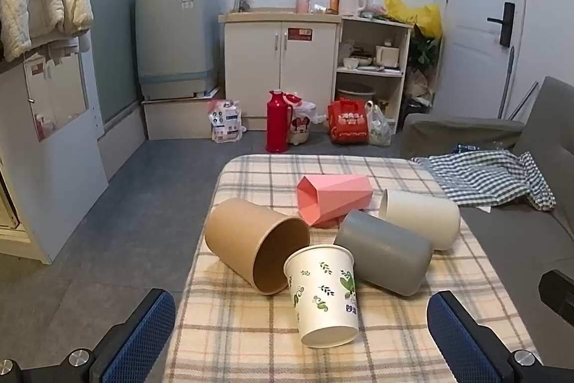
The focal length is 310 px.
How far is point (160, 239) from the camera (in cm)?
115.0
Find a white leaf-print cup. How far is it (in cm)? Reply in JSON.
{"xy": [325, 298], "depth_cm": 26.0}
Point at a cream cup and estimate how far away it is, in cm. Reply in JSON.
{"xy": [422, 216], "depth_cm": 36.2}
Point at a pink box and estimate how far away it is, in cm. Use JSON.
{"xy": [334, 197], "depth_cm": 40.9}
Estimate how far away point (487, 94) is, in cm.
143.6
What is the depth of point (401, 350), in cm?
27.4
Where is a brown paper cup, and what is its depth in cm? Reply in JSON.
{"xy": [257, 246], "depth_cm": 28.1}
